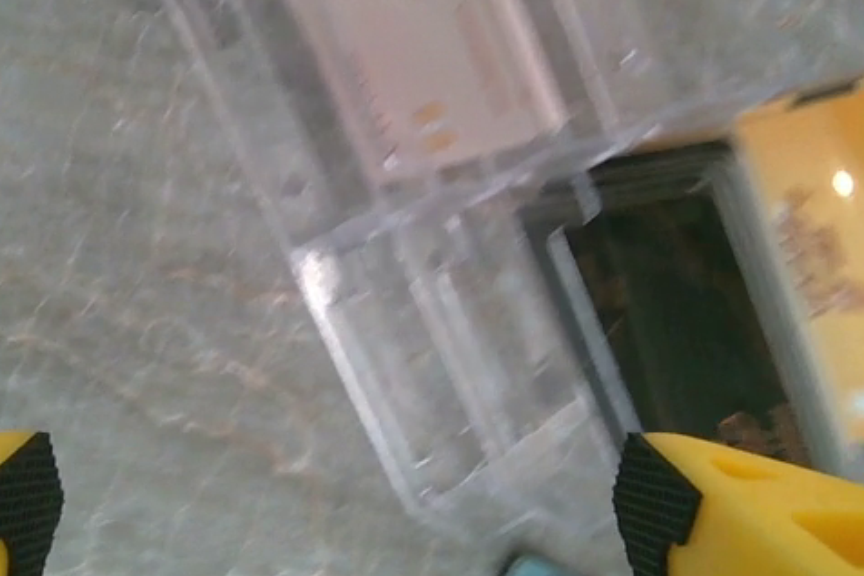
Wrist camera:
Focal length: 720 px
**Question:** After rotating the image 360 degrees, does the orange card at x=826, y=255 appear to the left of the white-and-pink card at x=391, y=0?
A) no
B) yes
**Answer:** A

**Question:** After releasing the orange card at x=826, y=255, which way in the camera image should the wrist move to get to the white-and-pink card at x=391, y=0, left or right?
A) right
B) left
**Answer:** B

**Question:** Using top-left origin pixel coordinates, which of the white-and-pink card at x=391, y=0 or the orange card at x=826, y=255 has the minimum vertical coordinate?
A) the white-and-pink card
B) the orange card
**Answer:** A

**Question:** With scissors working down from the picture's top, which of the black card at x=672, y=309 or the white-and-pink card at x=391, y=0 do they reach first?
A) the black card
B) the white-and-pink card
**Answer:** B

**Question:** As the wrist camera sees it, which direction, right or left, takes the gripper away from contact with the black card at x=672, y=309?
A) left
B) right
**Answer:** A

